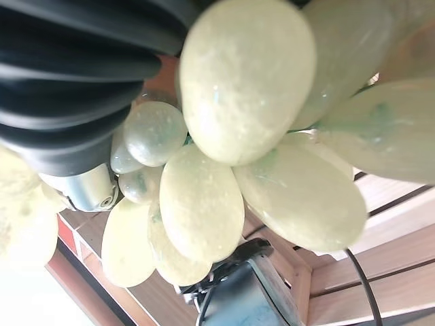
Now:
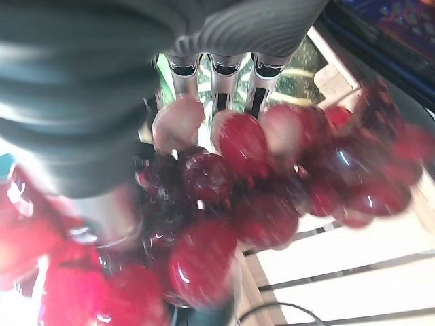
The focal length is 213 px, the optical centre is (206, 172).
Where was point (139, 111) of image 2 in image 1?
on the gripper
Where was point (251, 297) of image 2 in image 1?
[250, 224]
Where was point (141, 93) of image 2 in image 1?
on the gripper
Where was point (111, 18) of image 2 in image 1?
on the gripper
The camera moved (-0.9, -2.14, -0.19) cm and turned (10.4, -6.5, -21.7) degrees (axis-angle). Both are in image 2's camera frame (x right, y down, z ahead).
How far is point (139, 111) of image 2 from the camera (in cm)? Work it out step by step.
Match in image 1: it moves with the camera, so can't triangulate
Depth by eye ≈ 5.7 cm
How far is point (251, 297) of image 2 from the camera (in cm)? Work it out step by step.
Match in image 1: (250, 224)
Lens distortion: small
With the camera's turn undone = (250, 224) rotated by (-10.4, 6.5, 21.7) degrees = (247, 288)
Disparity in y = 288 − 297 = -9 px, too small to triangulate
Depth by eye ≈ 45.8 cm
